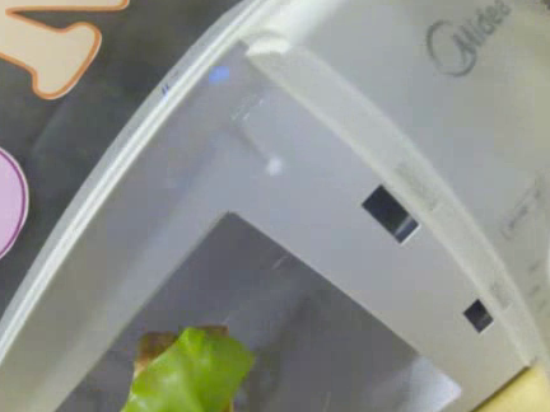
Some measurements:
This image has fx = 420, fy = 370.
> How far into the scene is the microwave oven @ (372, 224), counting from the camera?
Depth: 12.2 cm.
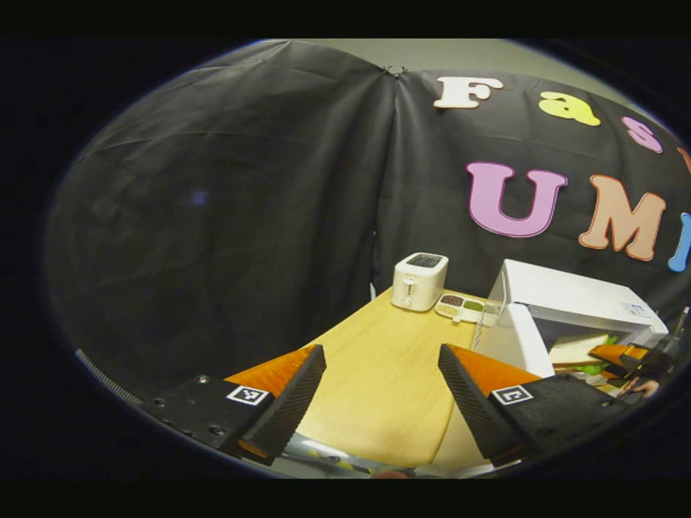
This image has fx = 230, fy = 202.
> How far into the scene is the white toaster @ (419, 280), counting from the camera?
Depth: 56.4 cm.
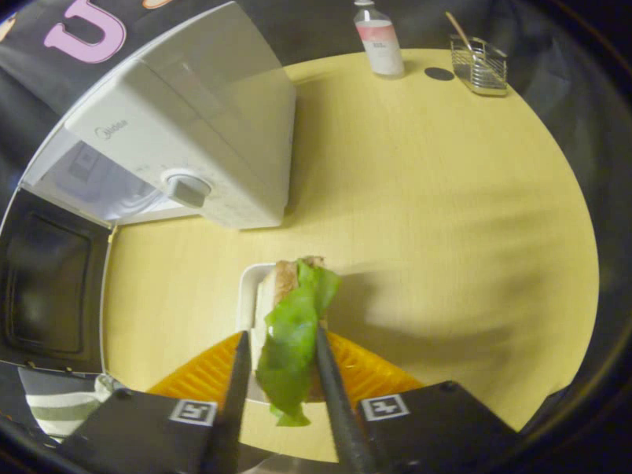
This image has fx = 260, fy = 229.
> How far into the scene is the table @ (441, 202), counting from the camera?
Depth: 24.3 cm.
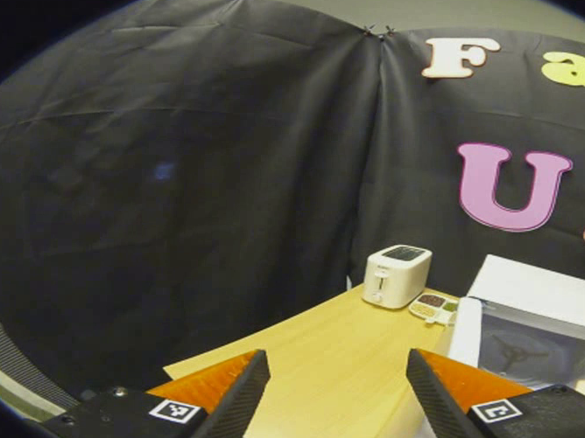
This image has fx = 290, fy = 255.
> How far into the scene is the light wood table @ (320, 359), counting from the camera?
Depth: 44.3 cm.
